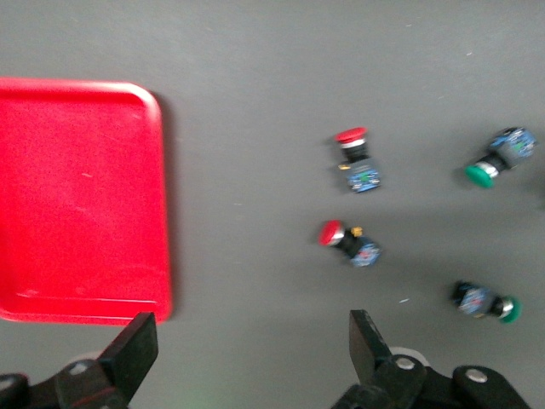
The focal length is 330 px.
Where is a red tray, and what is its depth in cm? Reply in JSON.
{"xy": [83, 243], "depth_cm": 47.1}
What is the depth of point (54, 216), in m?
0.46
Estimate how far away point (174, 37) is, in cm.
40.6
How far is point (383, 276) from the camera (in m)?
0.47
